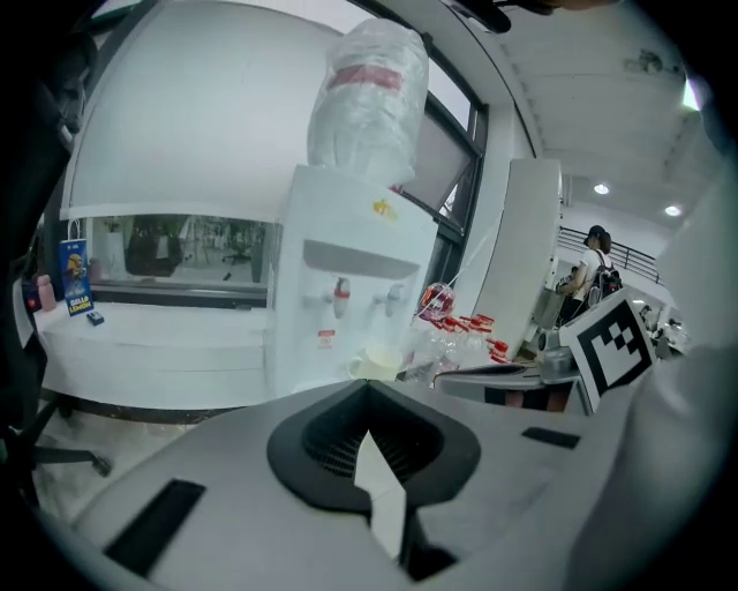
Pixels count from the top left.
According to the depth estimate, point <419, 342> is 0.966m from the camera.
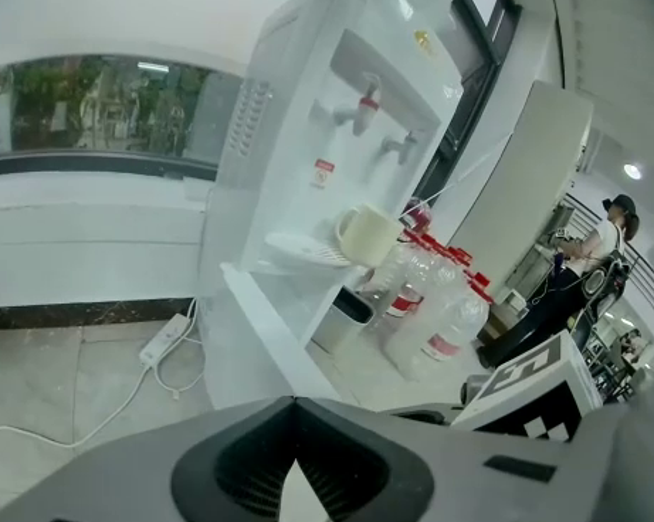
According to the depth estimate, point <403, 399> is 0.737m from the camera.
